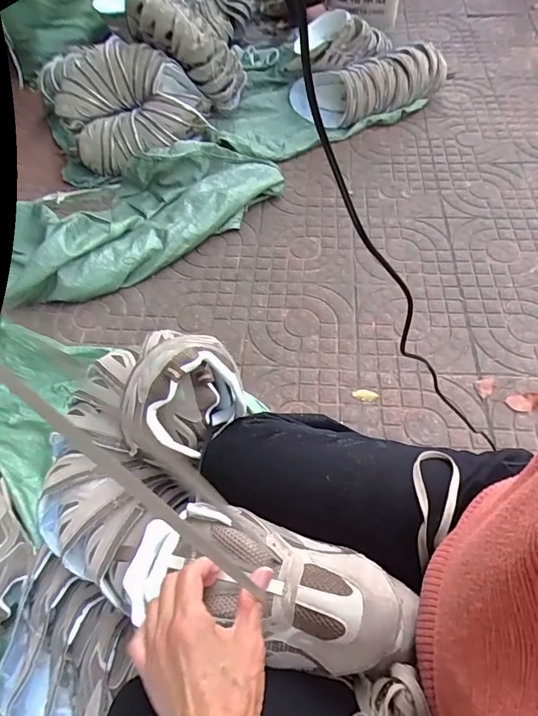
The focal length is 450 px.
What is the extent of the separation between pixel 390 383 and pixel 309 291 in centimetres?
29.5

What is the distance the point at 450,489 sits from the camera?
17.34 inches

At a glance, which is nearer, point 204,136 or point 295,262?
point 295,262

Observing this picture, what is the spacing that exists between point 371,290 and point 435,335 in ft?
0.59

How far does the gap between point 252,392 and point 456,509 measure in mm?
545

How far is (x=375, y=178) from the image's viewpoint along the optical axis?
127.9 cm

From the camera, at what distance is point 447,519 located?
419 millimetres

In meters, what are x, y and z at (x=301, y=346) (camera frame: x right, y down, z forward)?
(0.072, -0.024, 0.990)

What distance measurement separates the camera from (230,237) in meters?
1.15

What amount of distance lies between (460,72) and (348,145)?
0.55m

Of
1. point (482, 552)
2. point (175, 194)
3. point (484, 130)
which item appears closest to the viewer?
point (482, 552)

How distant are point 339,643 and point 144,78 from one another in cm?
124.6

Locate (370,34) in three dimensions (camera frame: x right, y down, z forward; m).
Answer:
(0.293, -0.938, 1.311)

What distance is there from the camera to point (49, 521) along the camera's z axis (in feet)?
1.86

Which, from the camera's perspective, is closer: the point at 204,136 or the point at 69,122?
the point at 69,122

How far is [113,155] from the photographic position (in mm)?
1164

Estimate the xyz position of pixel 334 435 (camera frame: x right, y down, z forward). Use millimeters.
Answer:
(74, 87, 510)

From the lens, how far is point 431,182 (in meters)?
1.27

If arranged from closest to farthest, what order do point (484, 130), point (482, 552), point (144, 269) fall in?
point (482, 552)
point (144, 269)
point (484, 130)

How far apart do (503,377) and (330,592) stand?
2.367 feet

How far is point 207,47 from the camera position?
1147 millimetres

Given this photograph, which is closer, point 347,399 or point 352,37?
point 347,399

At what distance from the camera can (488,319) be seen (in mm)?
1019
